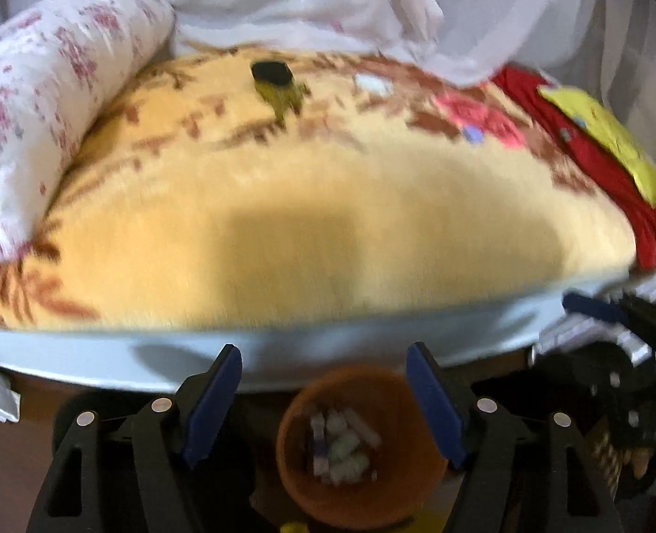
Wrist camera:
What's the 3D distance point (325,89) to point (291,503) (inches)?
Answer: About 30.1 in.
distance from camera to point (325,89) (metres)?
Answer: About 0.388 m.
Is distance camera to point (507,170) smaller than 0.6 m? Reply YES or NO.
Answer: YES.
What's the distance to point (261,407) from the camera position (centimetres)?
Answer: About 52.7 cm.
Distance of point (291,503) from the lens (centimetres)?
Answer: About 43.4 cm.
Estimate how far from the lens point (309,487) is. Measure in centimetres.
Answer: About 38.8 cm.
